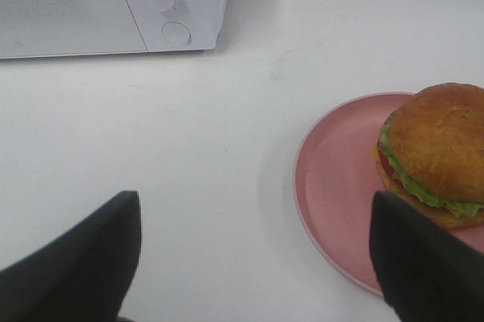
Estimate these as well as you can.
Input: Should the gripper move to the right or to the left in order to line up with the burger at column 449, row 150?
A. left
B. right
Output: B.
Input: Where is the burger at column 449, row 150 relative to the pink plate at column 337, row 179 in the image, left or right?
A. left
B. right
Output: B.
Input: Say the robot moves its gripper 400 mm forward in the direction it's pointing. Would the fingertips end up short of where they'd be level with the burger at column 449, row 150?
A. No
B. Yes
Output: A.
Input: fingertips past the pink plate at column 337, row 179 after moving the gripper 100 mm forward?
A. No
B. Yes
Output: A.
